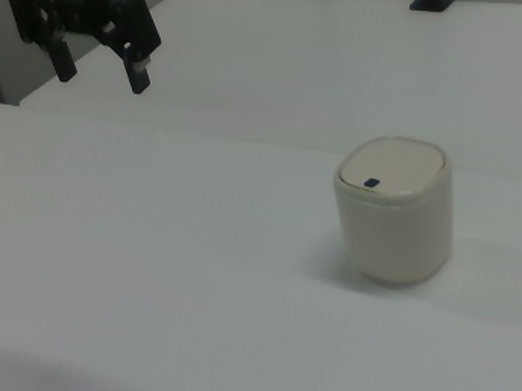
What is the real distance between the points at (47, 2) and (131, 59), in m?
0.10
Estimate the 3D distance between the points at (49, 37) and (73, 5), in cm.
5.3
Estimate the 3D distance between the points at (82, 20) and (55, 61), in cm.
8.6
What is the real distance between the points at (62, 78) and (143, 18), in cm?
13.4
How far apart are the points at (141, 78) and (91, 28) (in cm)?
6.6
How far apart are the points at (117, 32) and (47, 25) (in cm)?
7.1
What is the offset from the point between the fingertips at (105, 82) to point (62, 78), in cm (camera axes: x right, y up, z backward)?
-4.4, 0.5, -0.7
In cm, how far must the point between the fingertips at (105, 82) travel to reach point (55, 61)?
5.3
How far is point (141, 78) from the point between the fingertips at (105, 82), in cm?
5.8
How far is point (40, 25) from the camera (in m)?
0.92
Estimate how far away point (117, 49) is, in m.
0.86
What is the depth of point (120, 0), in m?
0.82
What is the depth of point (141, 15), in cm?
84.4
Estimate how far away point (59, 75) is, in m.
0.93
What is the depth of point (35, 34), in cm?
91.2
